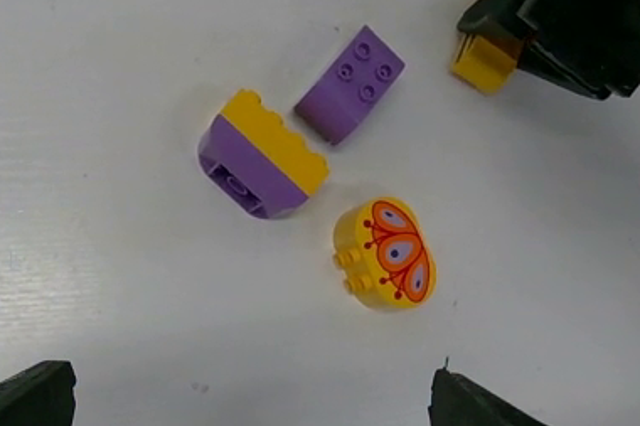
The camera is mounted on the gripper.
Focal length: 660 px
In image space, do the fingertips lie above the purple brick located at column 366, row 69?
No.
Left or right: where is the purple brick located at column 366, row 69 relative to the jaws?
That's right.
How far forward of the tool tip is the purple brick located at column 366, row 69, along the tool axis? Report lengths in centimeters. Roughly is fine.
The purple brick located at column 366, row 69 is 24 centimeters ahead.
